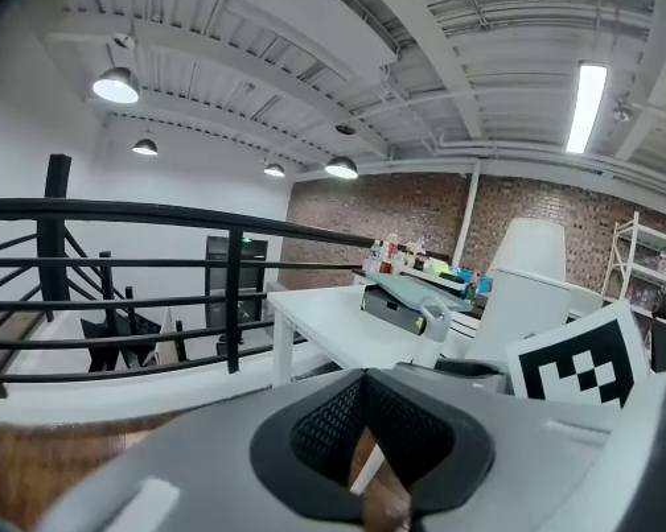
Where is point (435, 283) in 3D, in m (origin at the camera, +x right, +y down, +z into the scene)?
(0.553, 0.091, 0.988)

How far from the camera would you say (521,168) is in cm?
194.1

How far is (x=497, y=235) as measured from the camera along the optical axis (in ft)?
7.46

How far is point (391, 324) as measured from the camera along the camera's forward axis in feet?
1.73

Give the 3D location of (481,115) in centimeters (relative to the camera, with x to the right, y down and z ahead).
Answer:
(189.1, -205.9, 185.4)

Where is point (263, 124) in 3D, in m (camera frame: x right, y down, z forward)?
(-1.524, -2.970, 3.697)

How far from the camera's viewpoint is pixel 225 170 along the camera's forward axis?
4793mm

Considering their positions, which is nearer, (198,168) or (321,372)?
(321,372)

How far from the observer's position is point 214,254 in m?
5.24

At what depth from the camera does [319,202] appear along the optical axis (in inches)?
209.48

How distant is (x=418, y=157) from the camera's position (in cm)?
331.5

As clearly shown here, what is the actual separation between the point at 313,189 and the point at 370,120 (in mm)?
2822

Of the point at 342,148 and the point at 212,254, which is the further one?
the point at 212,254

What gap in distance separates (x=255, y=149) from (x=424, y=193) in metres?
4.68

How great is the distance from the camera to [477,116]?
1.77 m

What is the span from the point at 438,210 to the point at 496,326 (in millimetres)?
3315

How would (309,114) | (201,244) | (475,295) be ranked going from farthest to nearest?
(201,244) → (309,114) → (475,295)

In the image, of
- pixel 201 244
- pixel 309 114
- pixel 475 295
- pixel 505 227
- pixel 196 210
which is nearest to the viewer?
pixel 196 210

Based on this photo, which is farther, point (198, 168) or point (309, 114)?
point (198, 168)

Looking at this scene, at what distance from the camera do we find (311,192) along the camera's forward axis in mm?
5594

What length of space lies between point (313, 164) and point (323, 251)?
2789mm

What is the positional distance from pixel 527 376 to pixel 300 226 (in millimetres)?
1103

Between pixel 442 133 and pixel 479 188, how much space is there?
3.304 feet
